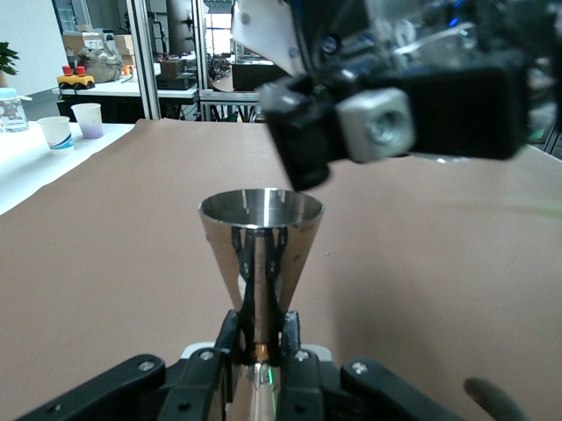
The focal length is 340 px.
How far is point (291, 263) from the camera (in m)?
0.120
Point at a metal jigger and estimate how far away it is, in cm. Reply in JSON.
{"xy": [260, 230], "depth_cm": 11.0}
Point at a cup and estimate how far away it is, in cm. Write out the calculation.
Location: (89, 113)
Edge pixels: (85, 104), (88, 138)
Apparent size = √((88 − 85)² + (138 − 104)²) = 34 px
Actual size ≈ 9.4 cm
Depth = focal length × actual size ÷ apparent size = 340 × 9.4 ÷ 34 = 94.0 cm
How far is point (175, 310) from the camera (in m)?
0.390
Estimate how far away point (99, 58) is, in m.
1.792
